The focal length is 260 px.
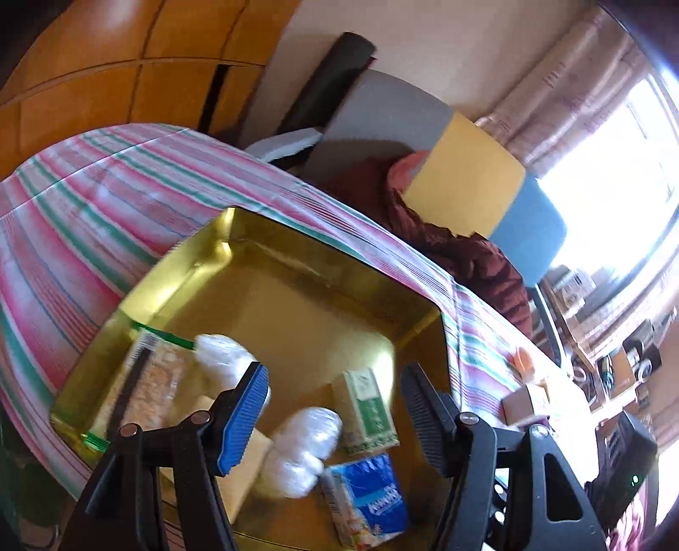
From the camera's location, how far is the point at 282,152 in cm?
62.1

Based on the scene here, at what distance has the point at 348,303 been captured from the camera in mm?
309

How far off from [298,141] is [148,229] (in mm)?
604

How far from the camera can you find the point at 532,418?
278 millimetres

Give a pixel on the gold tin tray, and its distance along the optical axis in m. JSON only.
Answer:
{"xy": [296, 305], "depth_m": 0.274}

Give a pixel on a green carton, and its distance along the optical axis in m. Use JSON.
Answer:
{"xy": [366, 407], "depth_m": 0.193}

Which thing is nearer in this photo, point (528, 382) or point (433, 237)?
point (528, 382)

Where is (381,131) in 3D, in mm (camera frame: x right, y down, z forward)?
(172, -600, 800)

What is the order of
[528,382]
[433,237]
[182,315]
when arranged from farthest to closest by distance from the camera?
[433,237], [528,382], [182,315]

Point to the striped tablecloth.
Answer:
(85, 203)

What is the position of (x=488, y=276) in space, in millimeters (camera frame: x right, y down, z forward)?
(428, -54, 633)

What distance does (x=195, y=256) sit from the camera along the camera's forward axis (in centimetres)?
23.1

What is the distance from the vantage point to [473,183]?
81.6 cm

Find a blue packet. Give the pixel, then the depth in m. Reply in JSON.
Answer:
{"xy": [366, 499], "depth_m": 0.143}

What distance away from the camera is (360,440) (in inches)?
6.99

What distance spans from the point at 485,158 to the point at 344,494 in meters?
1.069

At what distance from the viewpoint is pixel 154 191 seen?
0.940ft

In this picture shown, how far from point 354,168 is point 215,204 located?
602 mm

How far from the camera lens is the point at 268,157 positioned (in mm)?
556

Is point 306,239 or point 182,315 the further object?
point 306,239

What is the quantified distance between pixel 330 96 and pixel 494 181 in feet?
2.360
